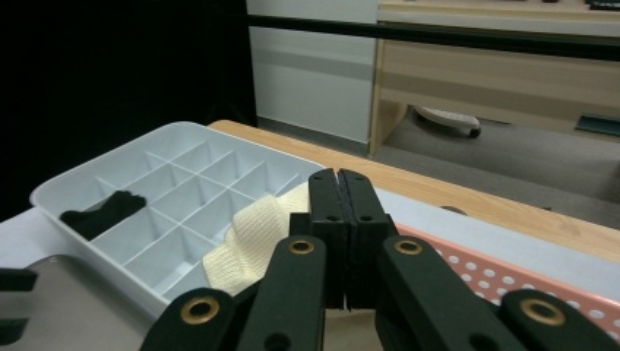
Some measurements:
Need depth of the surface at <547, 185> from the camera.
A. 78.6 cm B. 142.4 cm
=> B. 142.4 cm
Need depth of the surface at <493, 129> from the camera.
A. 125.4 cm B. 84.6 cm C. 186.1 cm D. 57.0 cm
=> C. 186.1 cm
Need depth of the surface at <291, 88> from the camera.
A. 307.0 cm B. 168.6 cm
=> B. 168.6 cm
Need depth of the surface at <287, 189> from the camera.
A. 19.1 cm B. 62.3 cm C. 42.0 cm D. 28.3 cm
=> C. 42.0 cm
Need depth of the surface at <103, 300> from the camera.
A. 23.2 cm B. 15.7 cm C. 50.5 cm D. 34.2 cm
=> D. 34.2 cm
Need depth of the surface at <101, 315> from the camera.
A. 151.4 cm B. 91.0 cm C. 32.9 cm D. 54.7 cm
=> C. 32.9 cm
